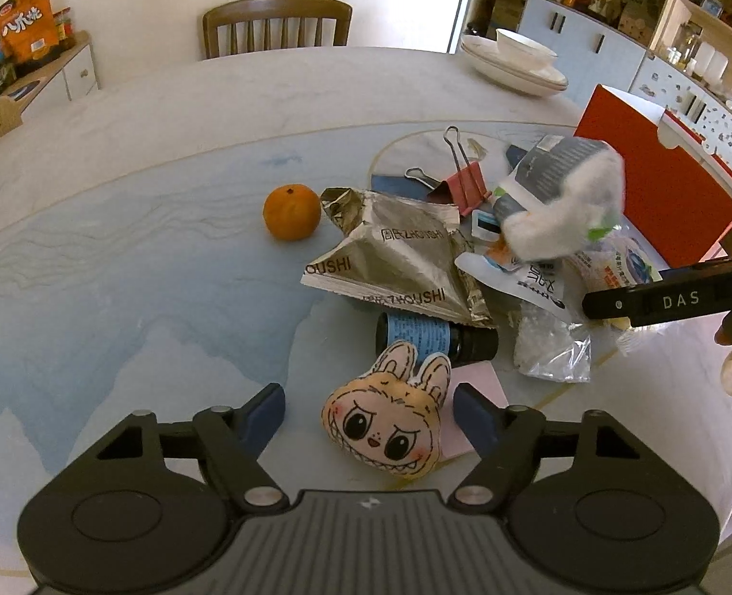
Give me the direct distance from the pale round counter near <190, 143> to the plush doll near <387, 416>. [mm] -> 295
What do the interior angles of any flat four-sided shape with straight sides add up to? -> They add up to 360 degrees.
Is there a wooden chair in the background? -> Yes, behind the table.
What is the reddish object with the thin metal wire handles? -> It is a binder clip.
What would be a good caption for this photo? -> A robot gripper reaches over a table scattered with snack packets, a small orange fruit and other small items.
